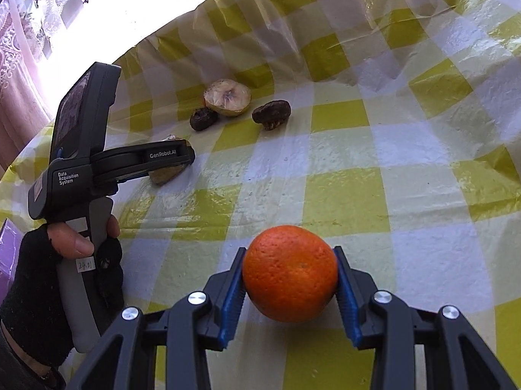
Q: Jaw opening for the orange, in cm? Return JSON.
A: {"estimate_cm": 4}
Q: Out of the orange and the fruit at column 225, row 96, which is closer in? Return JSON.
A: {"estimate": "orange"}
